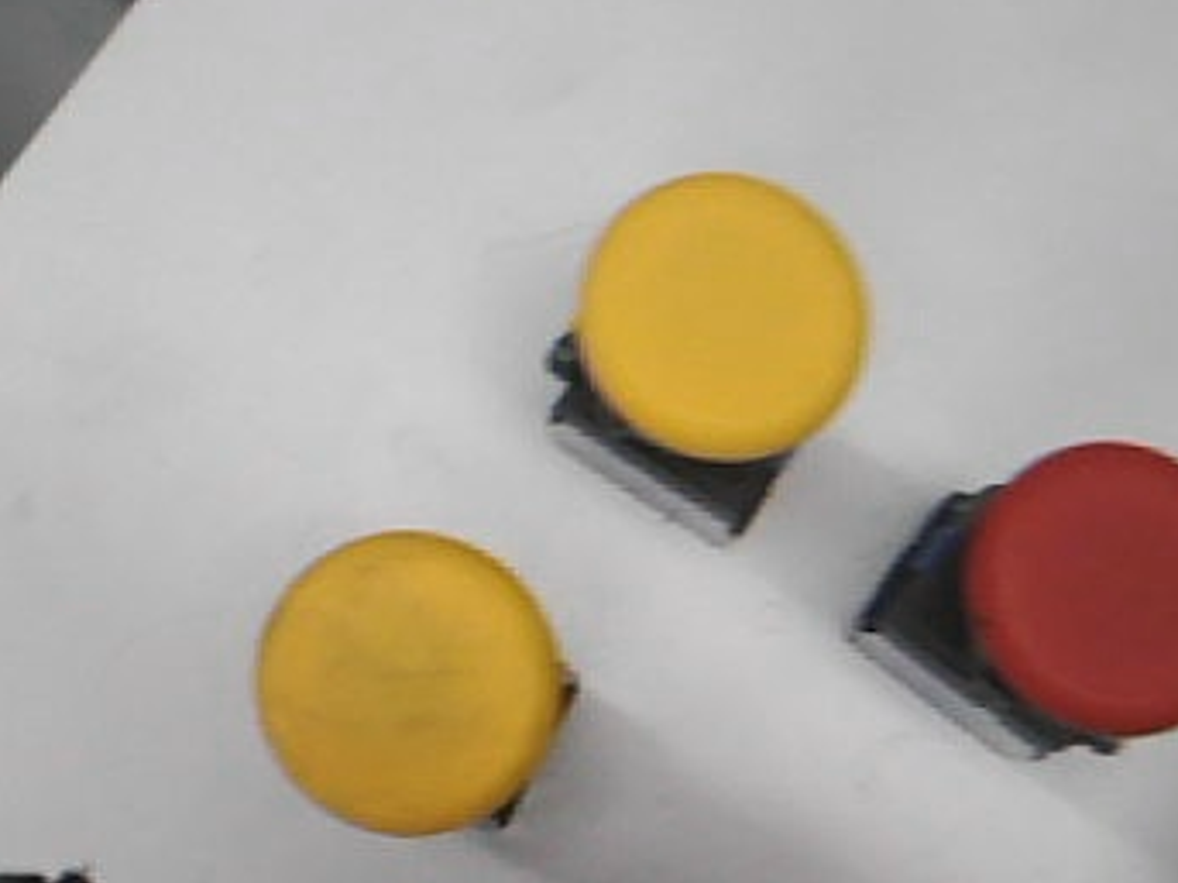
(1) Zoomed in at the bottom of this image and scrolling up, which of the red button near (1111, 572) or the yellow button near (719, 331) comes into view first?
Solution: the red button
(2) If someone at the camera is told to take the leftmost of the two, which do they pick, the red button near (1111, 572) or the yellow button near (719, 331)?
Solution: the yellow button
